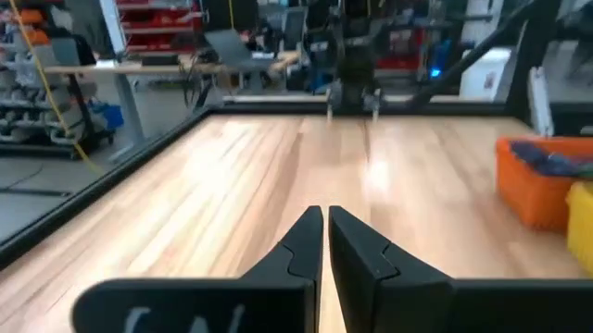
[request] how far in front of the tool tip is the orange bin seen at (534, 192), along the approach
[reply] Around 19.2 cm.
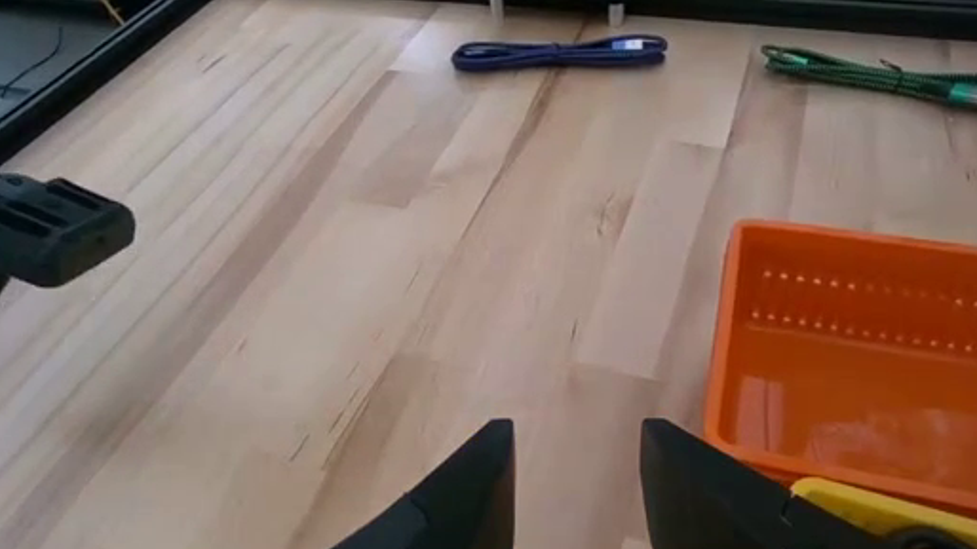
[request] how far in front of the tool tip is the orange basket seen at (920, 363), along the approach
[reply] Around 17.0 cm.
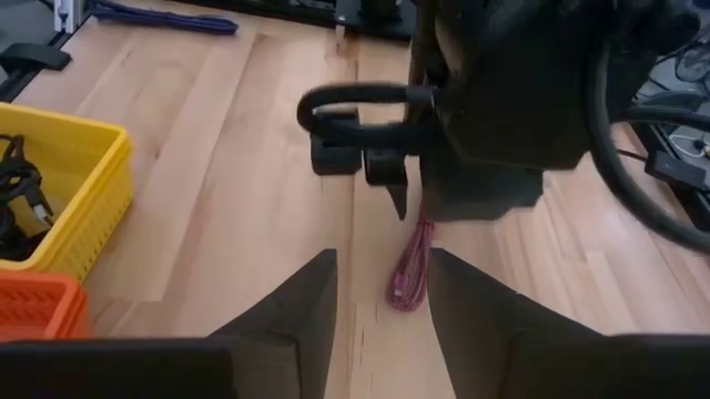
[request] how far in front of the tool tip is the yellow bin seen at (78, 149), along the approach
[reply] Around 16.7 cm.
